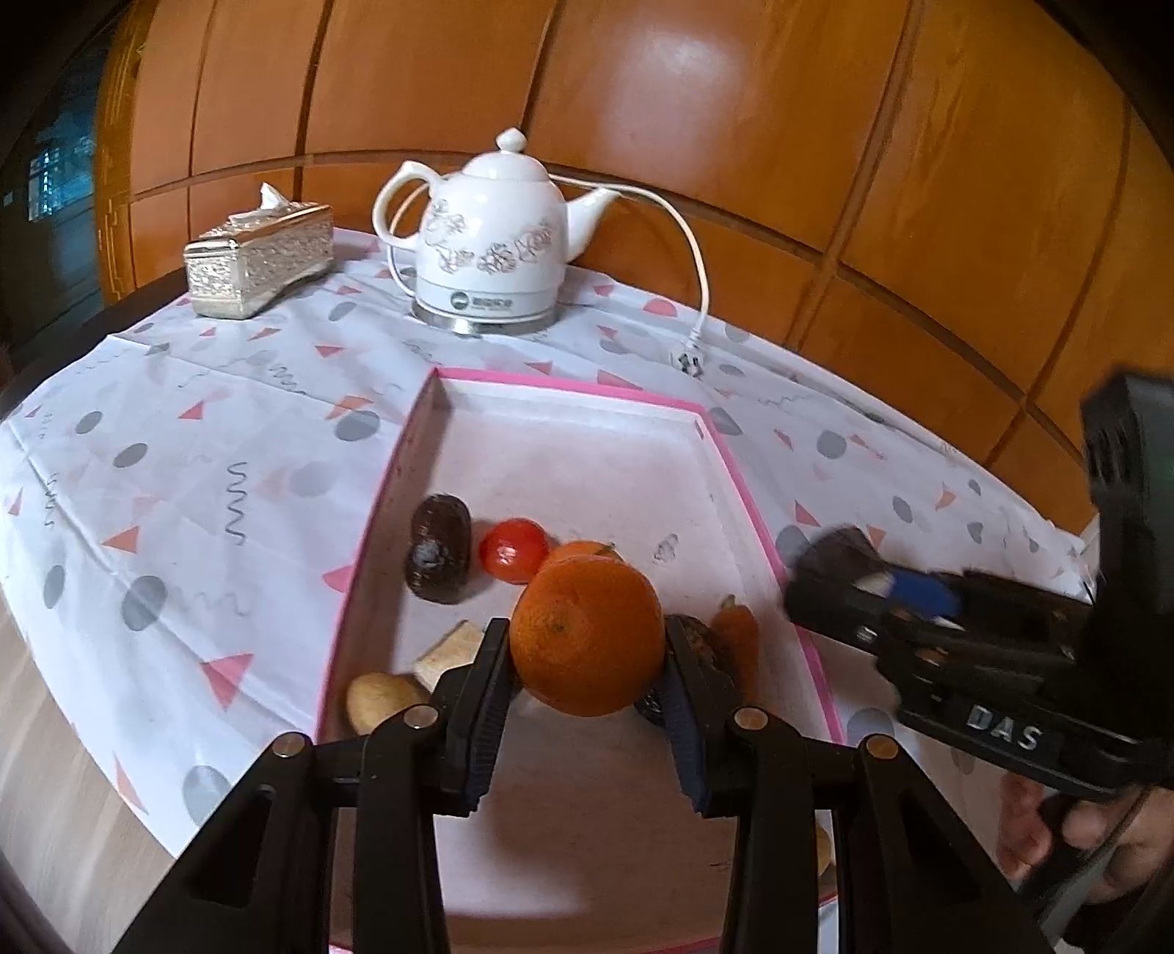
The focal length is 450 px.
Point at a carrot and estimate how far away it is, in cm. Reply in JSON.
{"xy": [737, 635], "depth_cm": 18.5}
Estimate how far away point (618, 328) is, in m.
0.45
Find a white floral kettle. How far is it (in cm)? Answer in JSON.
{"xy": [491, 243], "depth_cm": 32.5}
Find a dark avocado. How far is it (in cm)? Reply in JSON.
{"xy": [439, 547], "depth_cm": 16.1}
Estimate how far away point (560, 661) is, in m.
0.10
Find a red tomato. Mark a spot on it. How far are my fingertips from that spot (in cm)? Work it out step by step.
Where the fingertips would meet: at (581, 628), depth ≈ 13.1 cm
Red tomato: at (513, 548), depth ≈ 18.6 cm
Forward = object depth - fingertip depth = 18.6 - 13.1 = 5.5 cm
Right of the fingertips ≈ -2.9 cm
Down from the fingertips ≈ -1.9 cm
Straight-line distance = sqrt(forward^2 + right^2 + down^2) = sqrt(5.5^2 + (-2.9)^2 + (-1.9)^2) = 6.5 cm
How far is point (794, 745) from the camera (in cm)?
6.7
